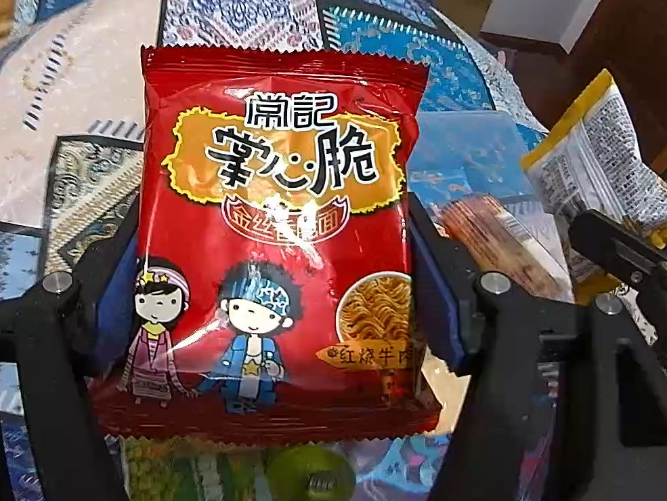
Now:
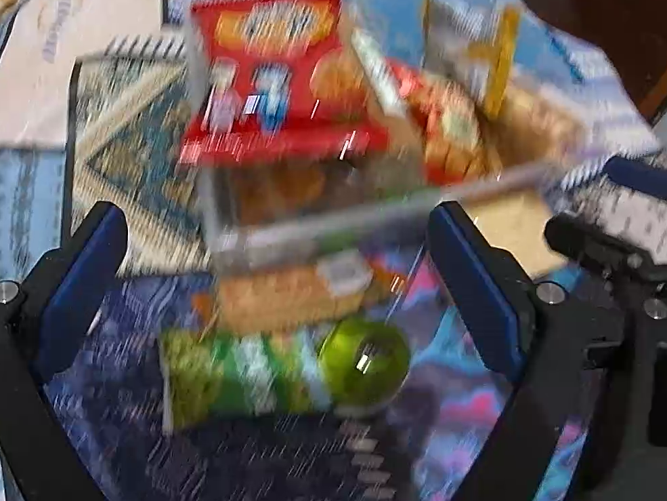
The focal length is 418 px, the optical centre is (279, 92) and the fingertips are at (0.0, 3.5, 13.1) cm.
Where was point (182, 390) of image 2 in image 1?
[141, 489]
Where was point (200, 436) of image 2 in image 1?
out of view
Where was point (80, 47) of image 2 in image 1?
[64, 121]
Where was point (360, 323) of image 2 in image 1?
[309, 448]
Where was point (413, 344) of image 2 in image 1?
[358, 467]
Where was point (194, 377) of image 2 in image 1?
[153, 479]
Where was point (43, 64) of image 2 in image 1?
[25, 132]
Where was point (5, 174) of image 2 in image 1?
out of view
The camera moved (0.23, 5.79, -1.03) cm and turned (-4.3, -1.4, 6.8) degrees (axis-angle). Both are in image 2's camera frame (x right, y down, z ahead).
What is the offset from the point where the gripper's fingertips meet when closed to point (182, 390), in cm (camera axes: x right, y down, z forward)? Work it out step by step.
In image 1: (141, 489)
Lens distortion: too large to triangulate
Depth by eye ~ 15.3 cm
Right of the camera ~ -4.5 cm
Down from the camera ~ 13.7 cm
Offset = (right, down, depth) - fingertips = (-4.5, 13.7, 15.3) - (0.0, 3.5, 13.1) = (-4.5, 10.2, 2.2) cm
If I closed now, would that point be between the fingertips? no
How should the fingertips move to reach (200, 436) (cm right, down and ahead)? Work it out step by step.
In image 1: out of view, so can't triangulate
Depth by eye ~ 14.5 cm
Right of the camera ~ -3.8 cm
Down from the camera ~ 16.3 cm
Offset = (right, down, depth) - fingertips = (-3.8, 16.3, 14.5) - (0.0, 3.5, 13.1) = (-3.8, 12.8, 1.4) cm
If I closed now, would that point be between the fingertips? no
